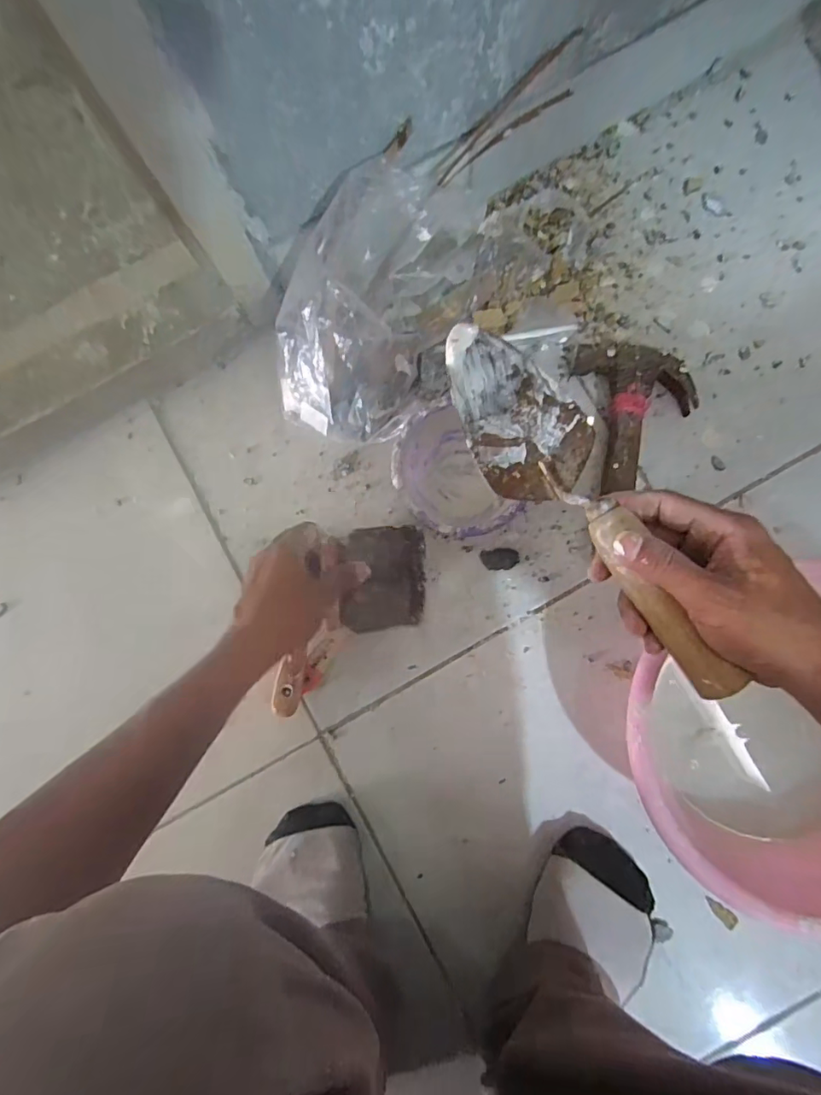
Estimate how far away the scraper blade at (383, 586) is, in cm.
48.0
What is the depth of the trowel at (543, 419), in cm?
33.1
